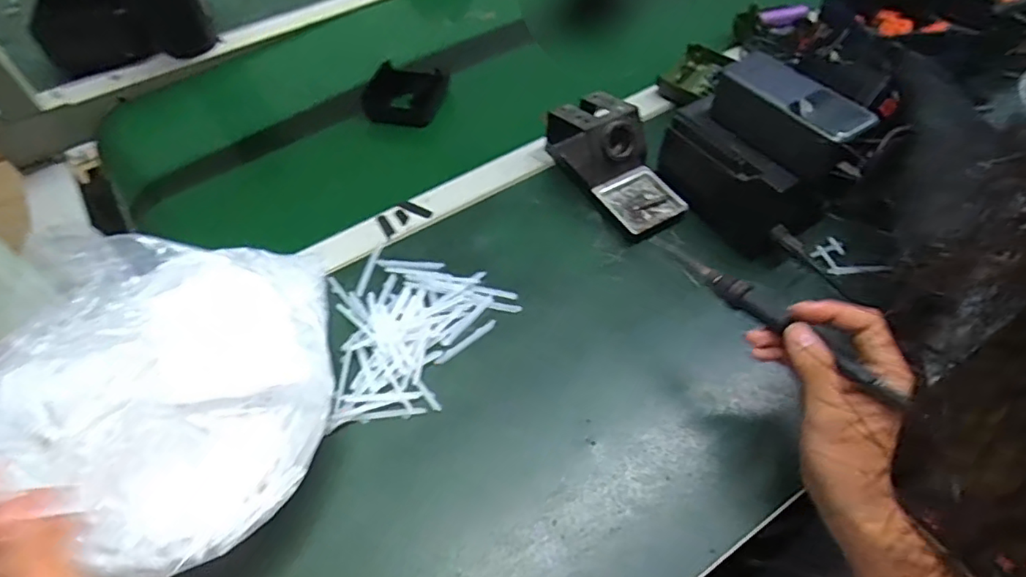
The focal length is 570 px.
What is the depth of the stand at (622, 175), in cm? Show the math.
Opposite edges: (580, 100), (650, 234)
Physical span ≈ 15.6 cm
Apparent span = sqrt((650 - 580)^2 + (234 - 100)^2) = 151 px
Distance = focal length * physical span / apparent span = 570 * 15.6 / 151 = 58.9 cm
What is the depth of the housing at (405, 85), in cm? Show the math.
Opposite edges: (361, 95), (447, 95)
Physical span ≈ 10.5 cm
Apparent span = 447 - 361 = 86 px
Distance = focal length * physical span / apparent span = 570 * 10.5 / 86 = 69.6 cm
